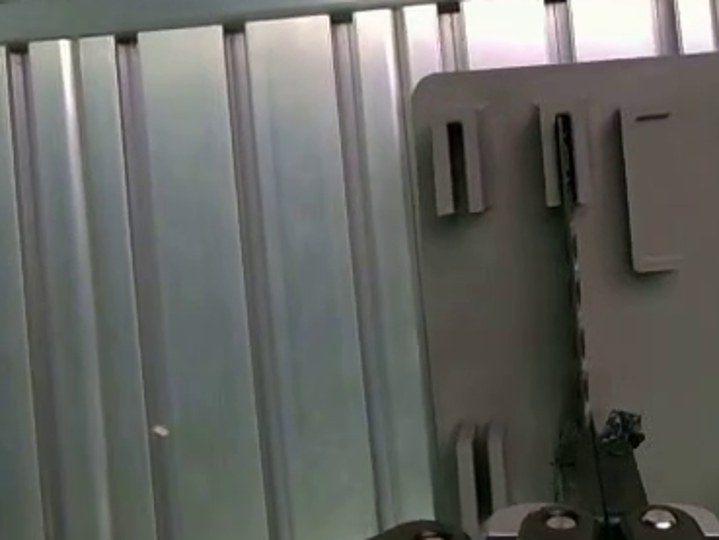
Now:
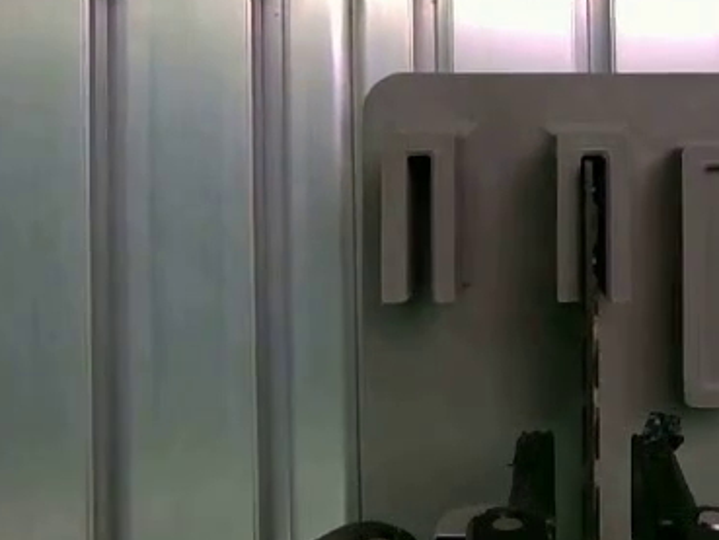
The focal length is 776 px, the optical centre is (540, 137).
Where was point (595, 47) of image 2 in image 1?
[562, 46]
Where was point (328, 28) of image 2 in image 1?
[383, 47]
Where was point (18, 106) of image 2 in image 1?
[182, 114]
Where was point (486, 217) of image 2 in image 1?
[497, 162]
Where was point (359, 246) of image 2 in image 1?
[415, 189]
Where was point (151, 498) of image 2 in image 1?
[290, 365]
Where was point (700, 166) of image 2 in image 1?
[633, 118]
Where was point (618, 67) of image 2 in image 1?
[578, 58]
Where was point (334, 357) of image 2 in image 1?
[404, 263]
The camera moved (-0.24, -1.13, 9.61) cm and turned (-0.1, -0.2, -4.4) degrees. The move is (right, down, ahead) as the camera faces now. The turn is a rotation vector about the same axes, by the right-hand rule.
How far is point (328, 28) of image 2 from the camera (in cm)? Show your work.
Match in image 1: (383, 47)
Lens distortion: small
Corrected for the turn = (383, 47) rotated by (0.1, 0.2, 4.4) degrees = (393, 34)
Disparity in x = 393 - 328 = 65 px
Pixels from centre = 393 - 540 = -147 px
Depth = (focal length * move right - pixels from centre * move ahead) / disparity = (776 * (-0.24) - (-147) * 9.61) / 65 = (-186.24 - (-1412.67)) / 65 = 1226.43 / 65 = 18.9 cm
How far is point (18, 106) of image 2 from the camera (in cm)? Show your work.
Match in image 1: (182, 114)
Lens distortion: too large to triangulate
Depth by eye: about 18.4 cm
